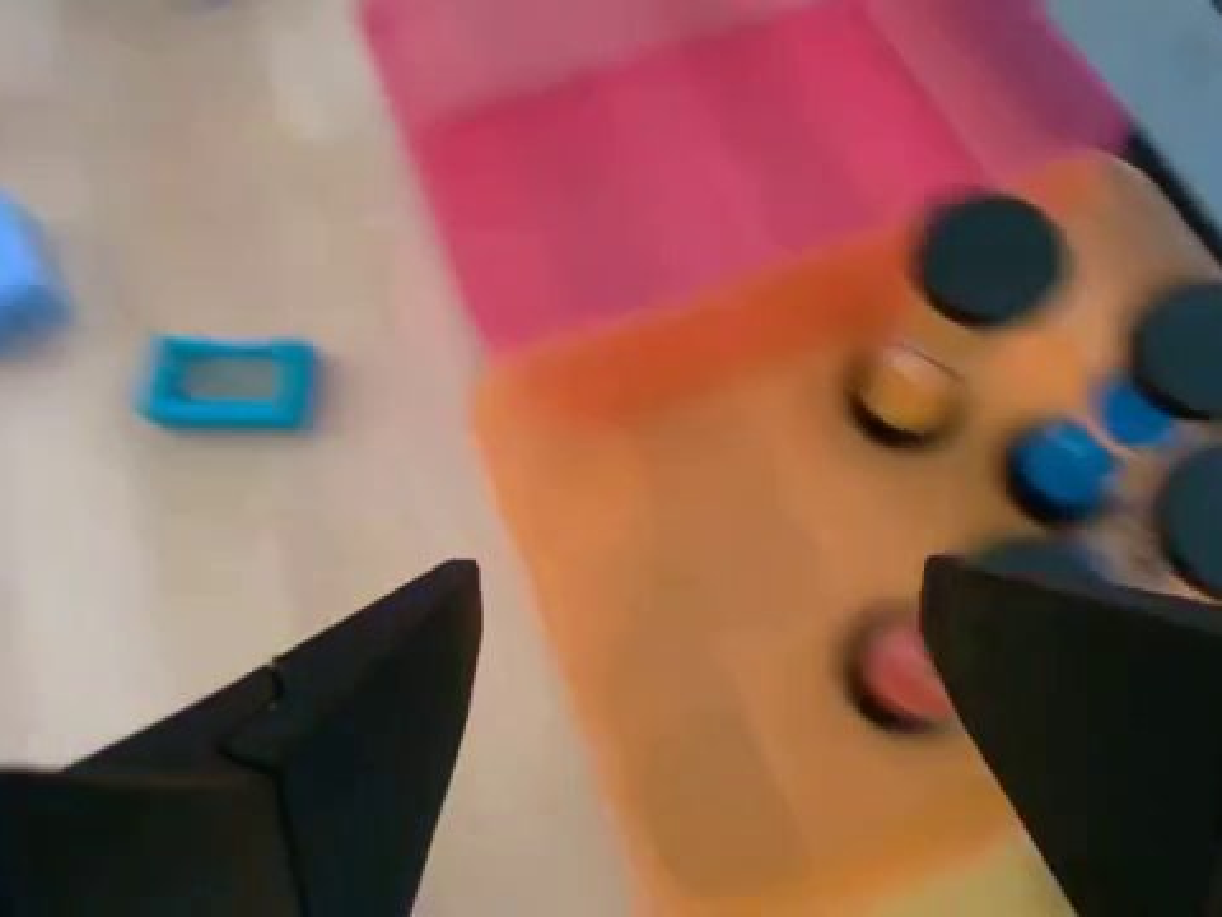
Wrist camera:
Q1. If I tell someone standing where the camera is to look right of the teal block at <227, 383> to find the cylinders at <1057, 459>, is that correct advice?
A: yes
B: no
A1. A: yes

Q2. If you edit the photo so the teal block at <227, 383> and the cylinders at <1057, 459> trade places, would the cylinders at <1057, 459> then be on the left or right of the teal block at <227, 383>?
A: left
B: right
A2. A: left

